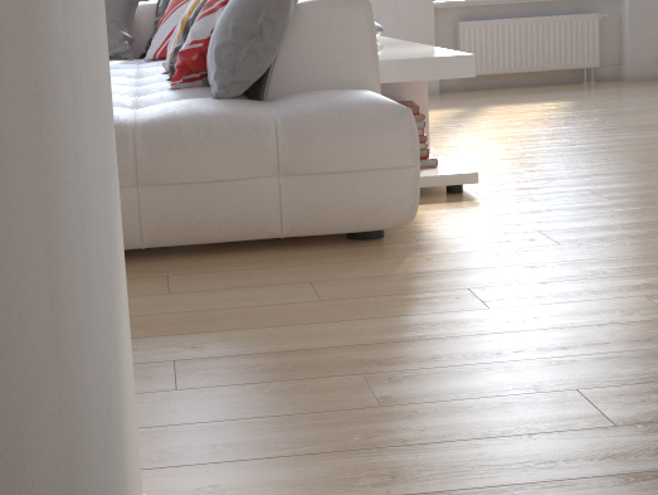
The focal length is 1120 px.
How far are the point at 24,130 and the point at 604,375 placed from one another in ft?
6.32

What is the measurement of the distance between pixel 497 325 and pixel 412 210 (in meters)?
0.83

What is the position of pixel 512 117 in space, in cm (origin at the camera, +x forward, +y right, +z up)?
(603, 98, 70)

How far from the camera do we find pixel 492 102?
266 inches

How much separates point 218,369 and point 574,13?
5.80m

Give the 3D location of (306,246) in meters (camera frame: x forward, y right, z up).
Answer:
(3.38, -0.07, 0.00)

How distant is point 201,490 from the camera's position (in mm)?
1800

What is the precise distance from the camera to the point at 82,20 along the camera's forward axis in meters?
0.90

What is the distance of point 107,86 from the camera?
1308mm

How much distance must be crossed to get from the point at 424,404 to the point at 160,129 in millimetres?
1397

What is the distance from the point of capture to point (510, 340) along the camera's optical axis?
96.9 inches

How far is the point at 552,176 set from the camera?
430cm

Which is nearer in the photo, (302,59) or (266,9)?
(266,9)

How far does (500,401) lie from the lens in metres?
2.13

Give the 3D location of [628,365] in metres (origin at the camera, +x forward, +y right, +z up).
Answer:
(2.29, 0.59, -0.23)

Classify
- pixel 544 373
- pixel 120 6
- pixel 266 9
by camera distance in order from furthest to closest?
pixel 120 6
pixel 266 9
pixel 544 373

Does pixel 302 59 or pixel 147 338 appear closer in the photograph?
pixel 147 338

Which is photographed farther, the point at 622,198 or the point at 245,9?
the point at 622,198

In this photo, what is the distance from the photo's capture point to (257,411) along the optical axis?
6.94 ft

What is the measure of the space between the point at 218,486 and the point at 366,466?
25 cm

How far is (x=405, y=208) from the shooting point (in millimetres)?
3326

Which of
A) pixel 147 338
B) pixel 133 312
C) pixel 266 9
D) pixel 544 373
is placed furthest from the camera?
pixel 266 9

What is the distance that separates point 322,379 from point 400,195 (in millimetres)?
1142
